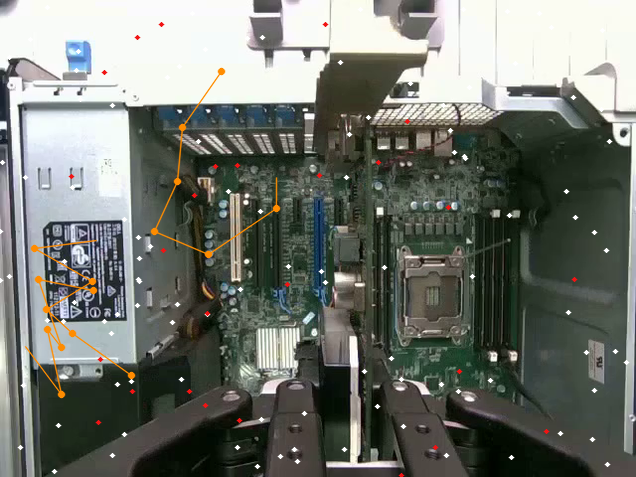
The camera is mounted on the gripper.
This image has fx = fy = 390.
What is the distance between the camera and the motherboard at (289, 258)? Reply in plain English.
Roughly 393 mm.

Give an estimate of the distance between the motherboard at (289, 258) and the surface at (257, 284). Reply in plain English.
That's roughly 40 mm.

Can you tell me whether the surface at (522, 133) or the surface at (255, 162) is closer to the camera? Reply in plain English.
the surface at (522, 133)

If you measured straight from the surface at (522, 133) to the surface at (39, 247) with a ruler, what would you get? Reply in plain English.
Close to 367 mm.

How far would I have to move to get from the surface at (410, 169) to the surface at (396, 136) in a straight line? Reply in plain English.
About 37 mm, straight-line.

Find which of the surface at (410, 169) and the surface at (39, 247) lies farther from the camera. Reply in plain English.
I think the surface at (410, 169).

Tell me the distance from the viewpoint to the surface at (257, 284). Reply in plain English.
I'd say 388 mm.

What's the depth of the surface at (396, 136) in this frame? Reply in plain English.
About 377 mm from the camera.

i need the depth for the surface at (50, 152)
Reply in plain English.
Somewhere near 242 mm.

